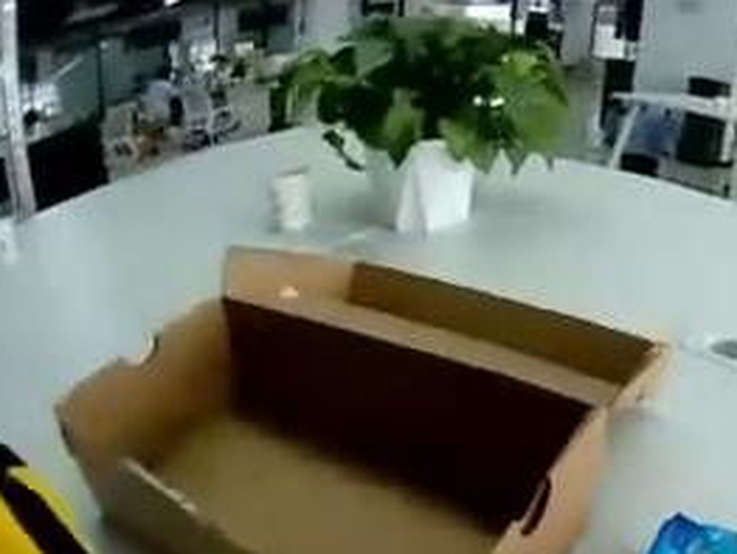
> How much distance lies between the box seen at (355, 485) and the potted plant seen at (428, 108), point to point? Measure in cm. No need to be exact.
Just about 48 cm.
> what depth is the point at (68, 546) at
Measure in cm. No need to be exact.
I'd estimate 18 cm.
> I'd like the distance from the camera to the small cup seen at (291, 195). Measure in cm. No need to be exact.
Around 84 cm.
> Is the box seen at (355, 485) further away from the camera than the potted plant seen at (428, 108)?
No
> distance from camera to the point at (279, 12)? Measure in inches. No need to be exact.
248 in from the camera.
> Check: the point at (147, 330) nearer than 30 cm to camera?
No
